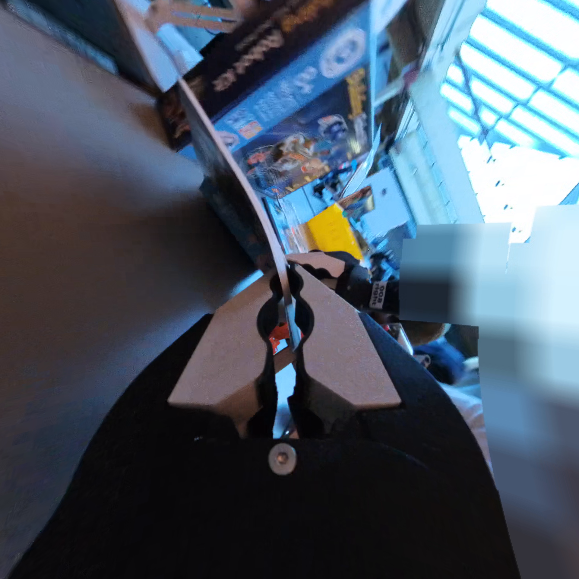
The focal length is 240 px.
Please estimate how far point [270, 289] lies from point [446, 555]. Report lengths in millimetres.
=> About 90 millimetres.
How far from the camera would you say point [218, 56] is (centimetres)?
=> Close to 23.3 centimetres.
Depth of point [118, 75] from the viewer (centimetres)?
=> That's 24.0 centimetres.
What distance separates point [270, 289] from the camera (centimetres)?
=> That's 11.1 centimetres.
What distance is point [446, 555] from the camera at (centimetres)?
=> It's roughly 3.9 centimetres from the lens.
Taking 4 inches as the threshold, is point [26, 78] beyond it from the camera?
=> yes
